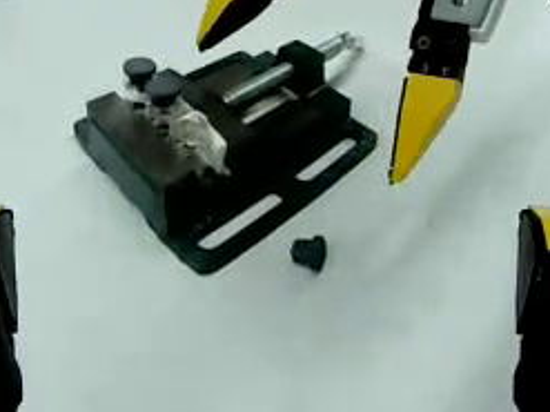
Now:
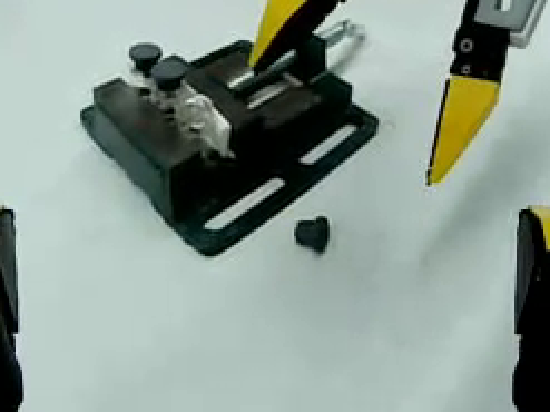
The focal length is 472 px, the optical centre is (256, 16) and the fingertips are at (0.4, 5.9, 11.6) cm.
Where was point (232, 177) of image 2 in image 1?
[228, 194]
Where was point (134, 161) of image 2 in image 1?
[128, 177]
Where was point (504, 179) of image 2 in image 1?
[502, 192]
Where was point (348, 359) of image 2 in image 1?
[344, 378]
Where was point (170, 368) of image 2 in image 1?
[164, 386]
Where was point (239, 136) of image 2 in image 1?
[235, 153]
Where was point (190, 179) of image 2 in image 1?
[185, 197]
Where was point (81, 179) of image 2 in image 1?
[75, 192]
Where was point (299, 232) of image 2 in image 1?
[295, 251]
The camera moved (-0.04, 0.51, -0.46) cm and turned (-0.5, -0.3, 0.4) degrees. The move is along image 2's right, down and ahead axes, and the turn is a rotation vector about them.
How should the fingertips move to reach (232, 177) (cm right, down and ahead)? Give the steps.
Match in image 1: (228, 194)
Lens distortion: too large to triangulate
Depth ≈ 24.1 cm
Right of the camera ≈ -1.3 cm
Down from the camera ≈ 8.6 cm
Offset = (right, down, depth) − fingertips = (-1.3, 8.6, 24.1) − (0.4, 5.9, 11.6) = (-1.7, 2.7, 12.5) cm
If I closed now, would that point be between the fingertips? no
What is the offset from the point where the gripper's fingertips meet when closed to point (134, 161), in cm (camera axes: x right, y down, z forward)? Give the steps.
Match in image 1: (128, 177)
Lens distortion: too large to triangulate
Depth ≈ 23.3 cm
Right of the camera ≈ -6.4 cm
Down from the camera ≈ 7.6 cm
Offset = (right, down, depth) − fingertips = (-6.4, 7.6, 23.3) − (0.4, 5.9, 11.6) = (-6.8, 1.7, 11.7) cm
If I closed now, would that point be between the fingertips? no
